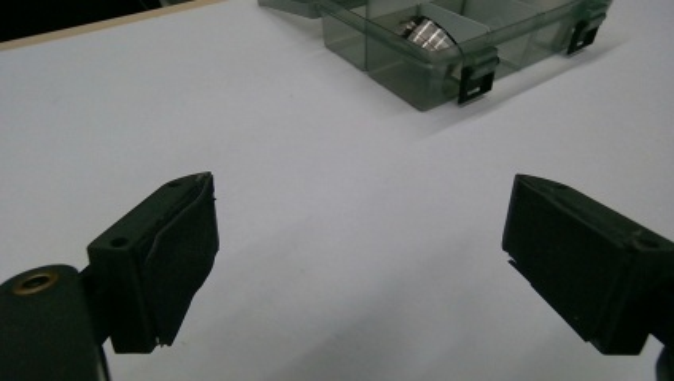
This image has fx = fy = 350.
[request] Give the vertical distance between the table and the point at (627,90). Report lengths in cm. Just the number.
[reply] 0.0
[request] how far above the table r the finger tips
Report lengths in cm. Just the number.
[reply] 4.1
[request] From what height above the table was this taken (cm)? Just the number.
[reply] 12.9
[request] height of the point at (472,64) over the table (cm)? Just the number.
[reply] 2.8
